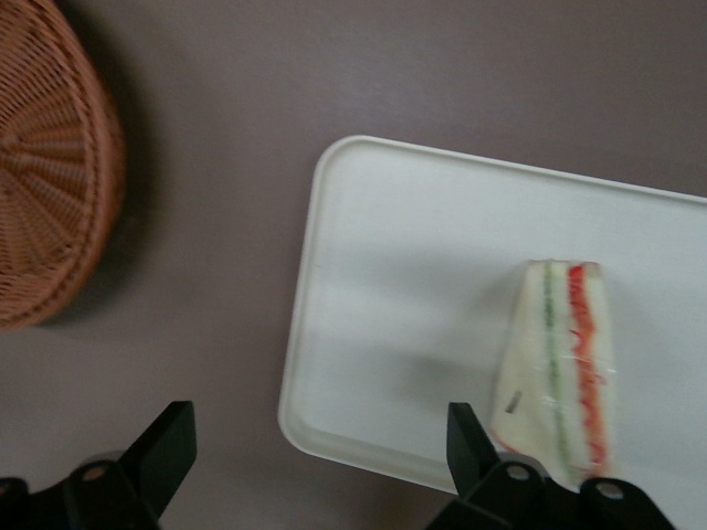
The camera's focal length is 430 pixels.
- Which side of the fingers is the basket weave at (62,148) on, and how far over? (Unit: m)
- Left 0.221 metres
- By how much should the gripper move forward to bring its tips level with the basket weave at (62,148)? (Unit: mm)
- 199 millimetres
